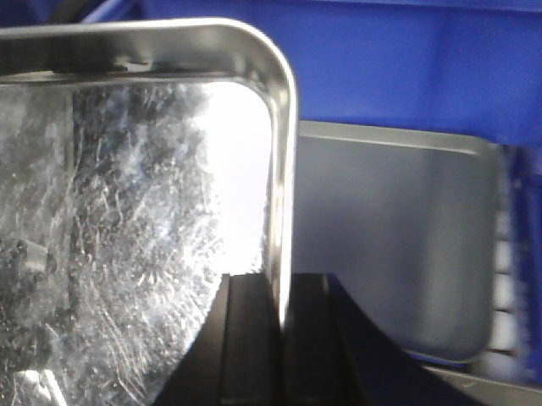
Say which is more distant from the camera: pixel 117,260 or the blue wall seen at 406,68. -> the blue wall seen at 406,68
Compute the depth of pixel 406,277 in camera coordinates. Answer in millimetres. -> 329 millimetres
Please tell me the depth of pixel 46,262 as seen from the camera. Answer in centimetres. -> 14.6 centimetres
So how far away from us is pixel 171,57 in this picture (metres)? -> 0.158 metres
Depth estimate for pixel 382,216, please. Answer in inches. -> 14.3 inches
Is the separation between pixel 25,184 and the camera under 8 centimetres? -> nope
